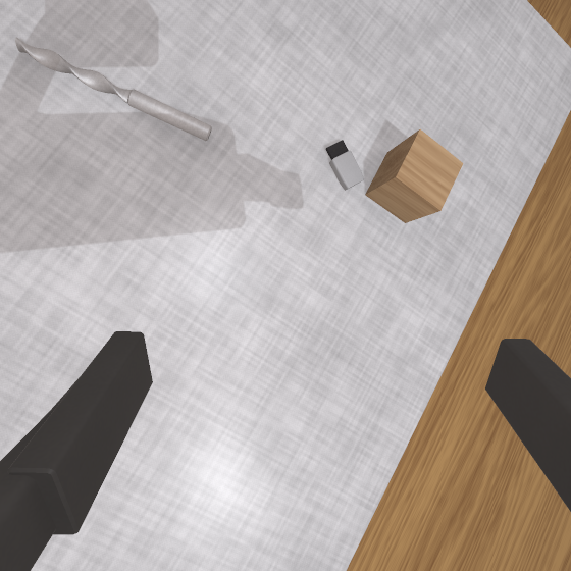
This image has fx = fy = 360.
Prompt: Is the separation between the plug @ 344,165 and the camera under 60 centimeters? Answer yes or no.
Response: Yes.

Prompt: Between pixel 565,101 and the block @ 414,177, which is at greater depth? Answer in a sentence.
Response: Given pixel 565,101 and the block @ 414,177, the farther one from the lens is pixel 565,101.

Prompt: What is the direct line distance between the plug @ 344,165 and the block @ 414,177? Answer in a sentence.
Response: Taking depth into account, the plug @ 344,165 and the block @ 414,177 are 4.9 centimeters apart.

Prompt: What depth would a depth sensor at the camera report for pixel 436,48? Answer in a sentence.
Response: Judging by eye, pixel 436,48 is 29.0 centimeters from the camera.

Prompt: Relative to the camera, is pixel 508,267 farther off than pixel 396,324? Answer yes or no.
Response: Yes.

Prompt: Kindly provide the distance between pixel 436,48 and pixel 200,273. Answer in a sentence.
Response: The straight-line distance between pixel 436,48 and pixel 200,273 is 26.0 centimeters.

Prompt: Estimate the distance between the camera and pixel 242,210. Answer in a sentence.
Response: Judging by eye, pixel 242,210 is 23.8 centimeters from the camera.

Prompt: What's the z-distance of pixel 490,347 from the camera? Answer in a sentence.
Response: Pixel 490,347 appears at a camera distance of 106.0 centimeters.

